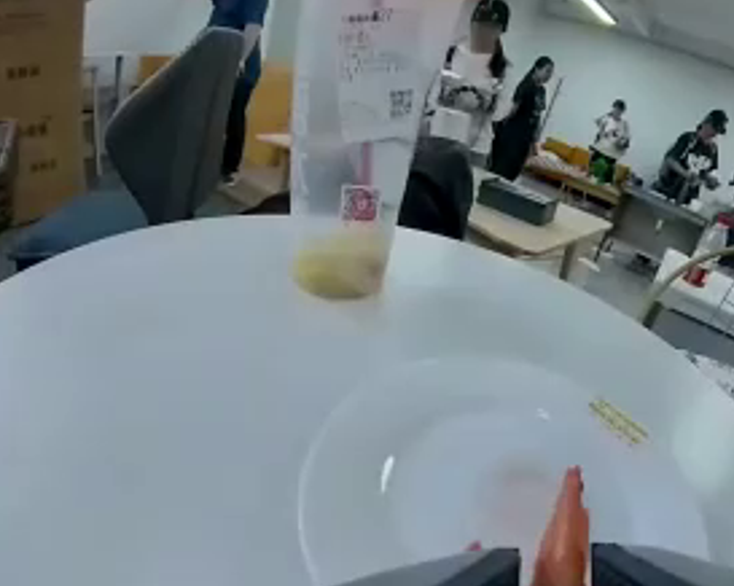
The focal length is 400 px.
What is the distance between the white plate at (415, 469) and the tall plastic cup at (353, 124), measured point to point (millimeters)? 157 mm
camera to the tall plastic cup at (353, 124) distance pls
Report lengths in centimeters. 20.0 cm
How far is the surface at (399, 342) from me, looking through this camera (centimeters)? 22.0 cm
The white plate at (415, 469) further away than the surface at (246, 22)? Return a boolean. false
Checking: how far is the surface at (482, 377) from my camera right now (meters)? 0.182 m
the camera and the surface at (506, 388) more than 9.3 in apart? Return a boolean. false
